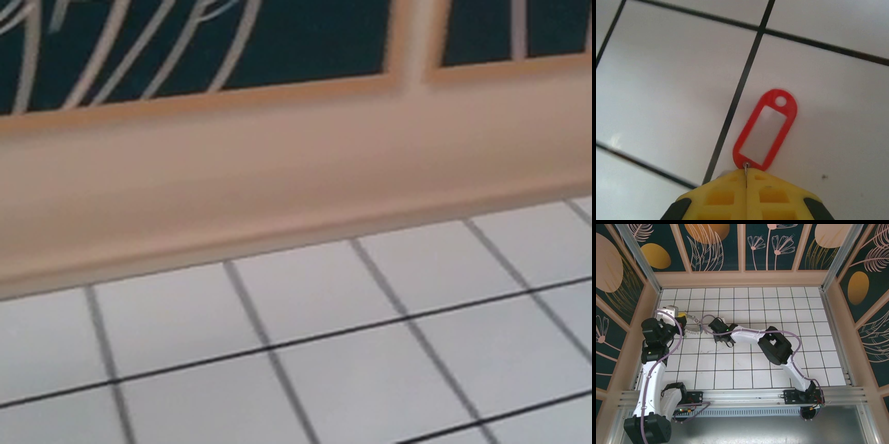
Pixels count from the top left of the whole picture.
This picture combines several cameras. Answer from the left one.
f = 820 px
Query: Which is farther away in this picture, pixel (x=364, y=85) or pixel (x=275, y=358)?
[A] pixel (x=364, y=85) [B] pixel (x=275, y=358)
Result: A
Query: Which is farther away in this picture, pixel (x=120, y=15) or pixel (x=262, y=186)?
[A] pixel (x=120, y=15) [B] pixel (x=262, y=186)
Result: B
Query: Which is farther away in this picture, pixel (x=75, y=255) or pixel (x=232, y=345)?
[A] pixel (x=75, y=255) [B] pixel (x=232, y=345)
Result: A
